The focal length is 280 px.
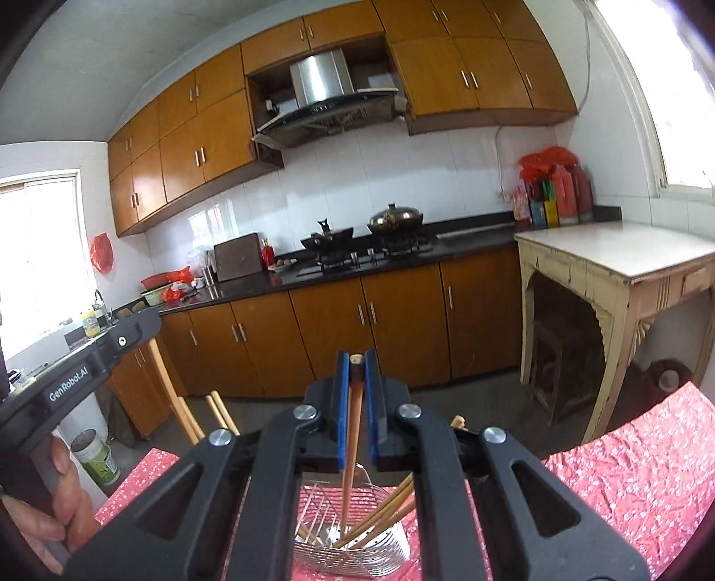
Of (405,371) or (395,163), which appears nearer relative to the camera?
(405,371)

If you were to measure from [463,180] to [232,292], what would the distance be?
1594 mm

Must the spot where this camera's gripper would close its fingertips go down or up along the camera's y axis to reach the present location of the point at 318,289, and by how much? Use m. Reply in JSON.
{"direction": "up", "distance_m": 0.048}

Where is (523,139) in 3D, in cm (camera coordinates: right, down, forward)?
(115.0, -105.1, 141.8)

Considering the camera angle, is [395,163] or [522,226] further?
[395,163]

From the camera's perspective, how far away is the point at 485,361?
1332 mm

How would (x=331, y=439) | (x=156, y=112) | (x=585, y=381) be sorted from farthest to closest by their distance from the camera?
(x=156, y=112), (x=585, y=381), (x=331, y=439)

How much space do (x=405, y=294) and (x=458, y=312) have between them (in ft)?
0.92

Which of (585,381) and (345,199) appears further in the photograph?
(345,199)

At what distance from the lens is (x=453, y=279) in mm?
1218

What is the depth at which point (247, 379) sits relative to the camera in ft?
5.17

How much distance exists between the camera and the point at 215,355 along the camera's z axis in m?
1.55

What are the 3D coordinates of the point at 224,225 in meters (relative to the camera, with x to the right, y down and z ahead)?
(-1.020, -0.513, 1.899)

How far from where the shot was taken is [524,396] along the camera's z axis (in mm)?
1118

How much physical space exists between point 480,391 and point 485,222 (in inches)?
41.42

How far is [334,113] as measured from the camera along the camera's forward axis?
1227mm

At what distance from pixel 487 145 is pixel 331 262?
128.8 centimetres

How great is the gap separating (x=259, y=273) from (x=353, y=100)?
127.3cm

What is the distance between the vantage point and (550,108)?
3.368 feet

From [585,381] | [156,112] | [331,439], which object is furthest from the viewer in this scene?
[156,112]

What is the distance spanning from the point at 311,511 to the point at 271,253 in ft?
5.61

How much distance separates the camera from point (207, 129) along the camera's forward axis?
133.8cm

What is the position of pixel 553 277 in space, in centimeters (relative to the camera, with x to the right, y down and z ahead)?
(68.8, -5.1, 78.4)

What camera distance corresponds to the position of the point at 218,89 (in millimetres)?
1246

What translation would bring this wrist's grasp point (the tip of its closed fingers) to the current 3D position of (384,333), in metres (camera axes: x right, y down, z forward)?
(0.135, 0.168, 1.216)

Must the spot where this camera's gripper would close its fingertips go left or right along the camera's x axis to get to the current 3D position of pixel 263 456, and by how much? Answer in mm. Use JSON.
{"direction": "left", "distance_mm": 25}

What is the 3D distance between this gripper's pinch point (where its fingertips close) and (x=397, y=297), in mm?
1166
